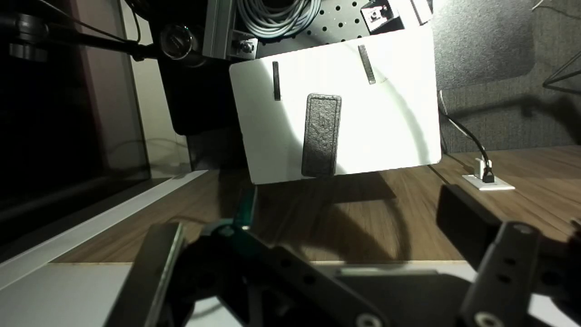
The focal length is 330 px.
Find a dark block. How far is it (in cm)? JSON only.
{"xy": [322, 136], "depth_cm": 51.1}
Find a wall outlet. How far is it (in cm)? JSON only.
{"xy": [500, 184], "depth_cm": 92.4}
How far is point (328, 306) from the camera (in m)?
0.07
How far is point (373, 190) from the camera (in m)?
1.00
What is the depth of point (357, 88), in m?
0.50
